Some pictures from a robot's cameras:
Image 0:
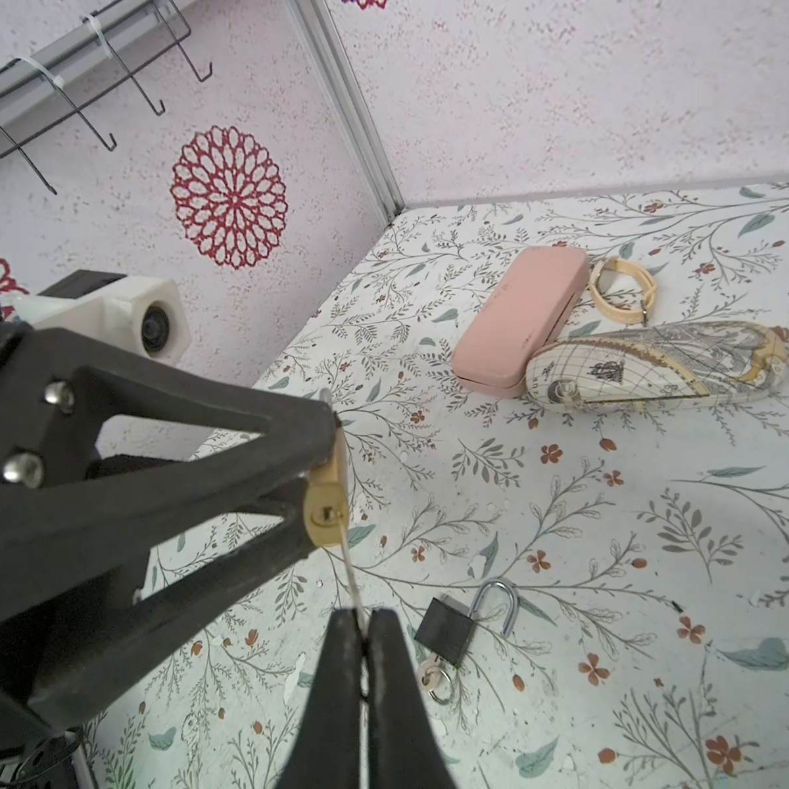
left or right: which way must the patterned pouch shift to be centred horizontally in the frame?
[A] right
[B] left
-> [B]
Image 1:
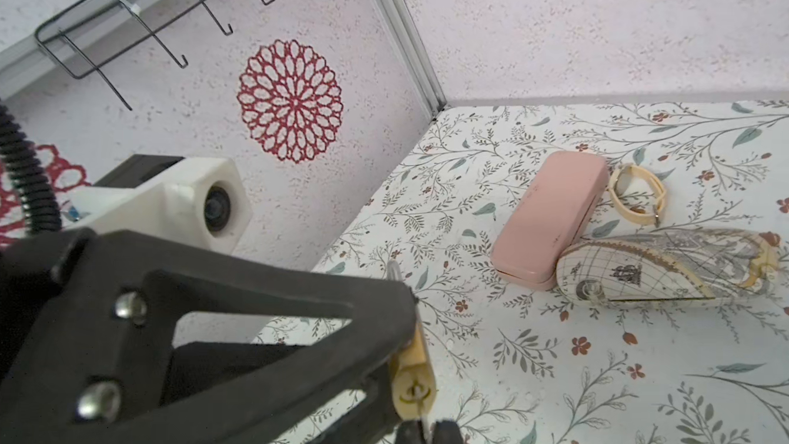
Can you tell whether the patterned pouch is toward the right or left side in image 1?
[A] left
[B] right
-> [B]
